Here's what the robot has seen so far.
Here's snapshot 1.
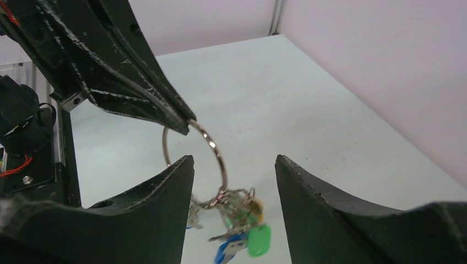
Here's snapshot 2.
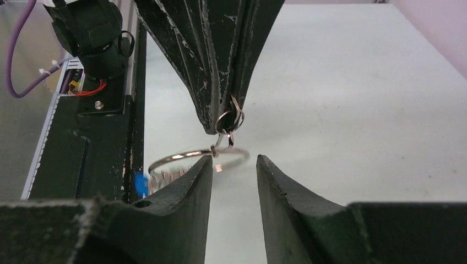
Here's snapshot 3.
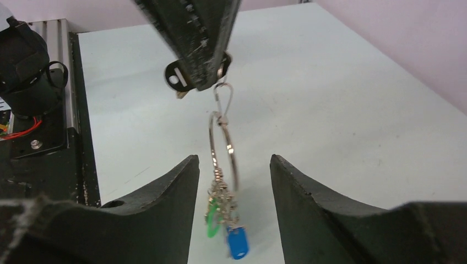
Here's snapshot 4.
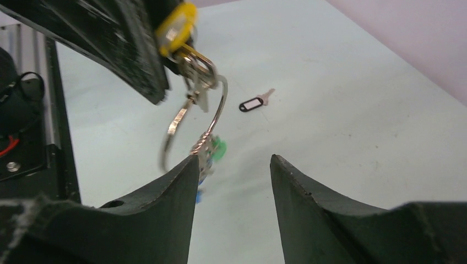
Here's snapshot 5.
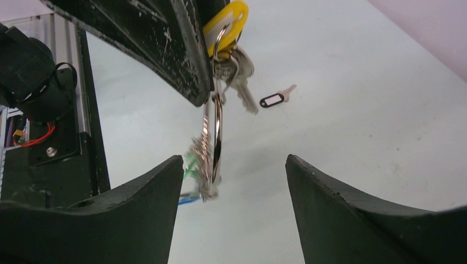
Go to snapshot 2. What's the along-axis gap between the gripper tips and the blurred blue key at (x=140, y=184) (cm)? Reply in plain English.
The gripper's remaining advance to be level with the blurred blue key at (x=140, y=184) is 7.6 cm.

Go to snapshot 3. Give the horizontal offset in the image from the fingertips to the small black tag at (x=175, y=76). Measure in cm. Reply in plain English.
The horizontal offset in the image from the tool tip to the small black tag at (x=175, y=76) is 4.1 cm left.

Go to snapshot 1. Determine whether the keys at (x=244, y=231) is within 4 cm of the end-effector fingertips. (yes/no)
No.

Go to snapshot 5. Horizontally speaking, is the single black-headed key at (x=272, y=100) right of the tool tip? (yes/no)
Yes.

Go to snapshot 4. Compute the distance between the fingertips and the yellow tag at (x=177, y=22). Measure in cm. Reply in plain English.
Straight-line range from the fingertips to the yellow tag at (x=177, y=22): 8.5 cm.

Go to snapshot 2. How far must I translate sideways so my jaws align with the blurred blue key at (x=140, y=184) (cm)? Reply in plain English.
To line the gripper up with the blurred blue key at (x=140, y=184), it needs to move 13.6 cm left.

